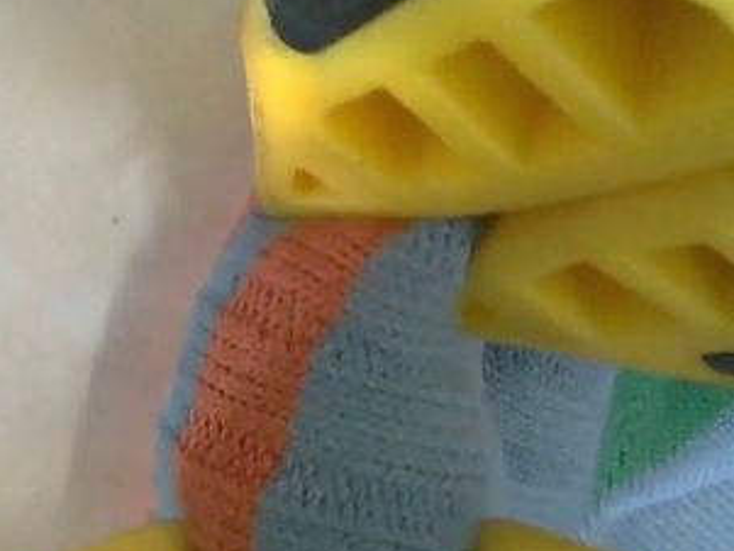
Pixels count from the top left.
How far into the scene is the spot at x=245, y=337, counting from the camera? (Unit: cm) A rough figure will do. 9
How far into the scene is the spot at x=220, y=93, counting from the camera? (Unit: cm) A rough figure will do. 10
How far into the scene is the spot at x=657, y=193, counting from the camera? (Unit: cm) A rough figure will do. 6
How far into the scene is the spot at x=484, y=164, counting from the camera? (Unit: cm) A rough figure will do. 7
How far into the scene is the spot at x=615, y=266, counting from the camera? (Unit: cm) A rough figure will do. 7
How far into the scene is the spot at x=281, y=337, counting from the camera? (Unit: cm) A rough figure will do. 9
